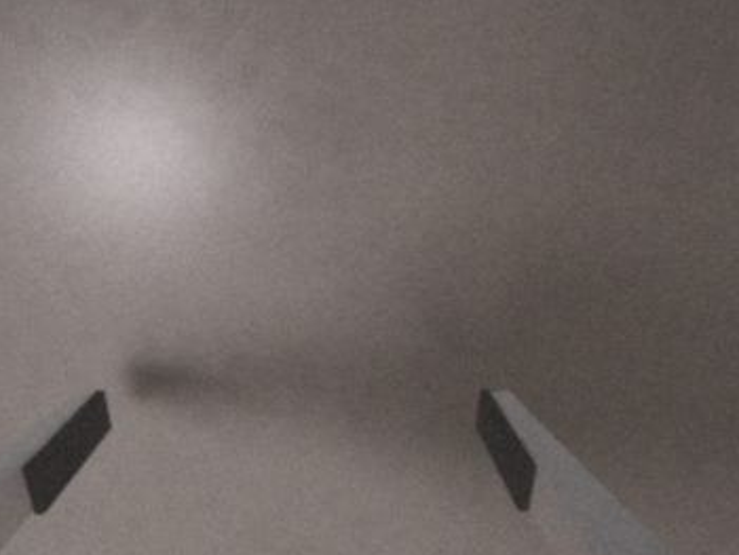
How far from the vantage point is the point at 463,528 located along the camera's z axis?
146 mm

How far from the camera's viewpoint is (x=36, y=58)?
88 millimetres

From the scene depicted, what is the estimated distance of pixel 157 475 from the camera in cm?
12.5

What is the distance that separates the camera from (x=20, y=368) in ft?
0.358

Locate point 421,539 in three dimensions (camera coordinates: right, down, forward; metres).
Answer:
(0.017, 0.091, 0.146)

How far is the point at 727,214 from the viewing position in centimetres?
11.9

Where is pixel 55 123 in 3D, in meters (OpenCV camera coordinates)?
(-0.073, -0.036, 0.092)

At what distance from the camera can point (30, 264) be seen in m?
0.101

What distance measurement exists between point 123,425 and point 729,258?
17.8 cm

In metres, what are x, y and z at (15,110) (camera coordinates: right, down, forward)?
(-0.081, -0.038, 0.090)

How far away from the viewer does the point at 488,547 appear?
0.493 ft

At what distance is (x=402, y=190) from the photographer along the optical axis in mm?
107

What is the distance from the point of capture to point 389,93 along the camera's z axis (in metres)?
0.099

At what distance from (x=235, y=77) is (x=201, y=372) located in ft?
0.256
